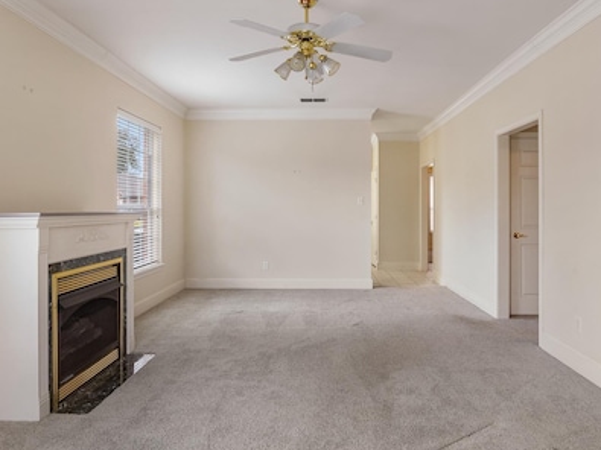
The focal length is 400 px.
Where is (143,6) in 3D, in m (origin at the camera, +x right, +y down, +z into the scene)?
(-1.11, -1.56, 2.88)

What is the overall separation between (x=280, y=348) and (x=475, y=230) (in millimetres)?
2985

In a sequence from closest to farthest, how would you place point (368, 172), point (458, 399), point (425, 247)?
1. point (458, 399)
2. point (368, 172)
3. point (425, 247)

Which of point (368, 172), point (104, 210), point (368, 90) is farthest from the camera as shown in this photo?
point (368, 172)

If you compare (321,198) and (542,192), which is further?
(321,198)

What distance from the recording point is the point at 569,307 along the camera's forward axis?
3.03 m

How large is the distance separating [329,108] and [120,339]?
13.3 ft

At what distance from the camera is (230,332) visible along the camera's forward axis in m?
4.00

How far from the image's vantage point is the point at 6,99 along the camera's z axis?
2.70 meters

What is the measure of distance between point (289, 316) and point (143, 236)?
2.05 m

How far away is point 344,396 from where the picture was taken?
8.63ft

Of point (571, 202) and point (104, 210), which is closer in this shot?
point (571, 202)

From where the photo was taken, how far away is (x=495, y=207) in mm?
4384

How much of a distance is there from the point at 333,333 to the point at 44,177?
9.13ft

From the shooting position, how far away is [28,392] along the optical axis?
237 centimetres

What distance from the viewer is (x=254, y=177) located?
606 centimetres

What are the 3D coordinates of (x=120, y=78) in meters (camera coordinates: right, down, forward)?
(-1.83, -1.51, 4.17)

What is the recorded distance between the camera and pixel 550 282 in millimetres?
3274

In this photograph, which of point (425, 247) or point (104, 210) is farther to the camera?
point (425, 247)

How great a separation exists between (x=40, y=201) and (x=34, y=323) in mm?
1100

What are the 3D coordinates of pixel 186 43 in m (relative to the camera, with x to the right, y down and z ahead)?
(-0.98, -1.58, 3.50)

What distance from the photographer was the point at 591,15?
266cm

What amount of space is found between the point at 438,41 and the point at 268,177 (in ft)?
10.7
